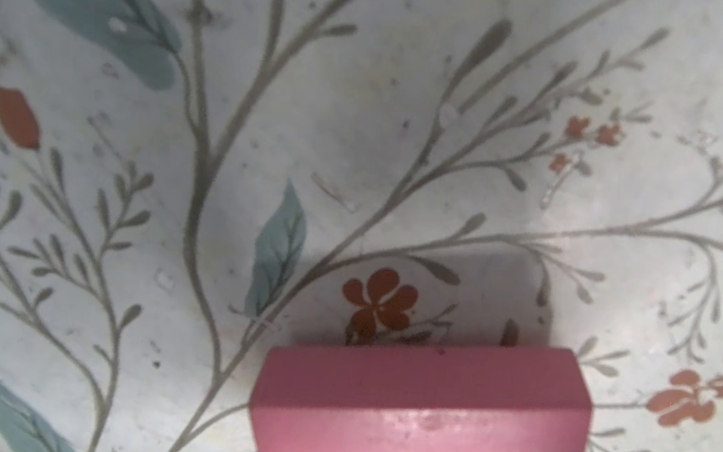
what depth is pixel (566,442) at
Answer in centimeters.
8

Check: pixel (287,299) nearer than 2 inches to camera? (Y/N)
N

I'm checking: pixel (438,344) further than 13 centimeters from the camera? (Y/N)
N

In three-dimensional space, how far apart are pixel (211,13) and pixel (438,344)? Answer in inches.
3

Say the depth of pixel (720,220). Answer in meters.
0.08

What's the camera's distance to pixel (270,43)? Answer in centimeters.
7

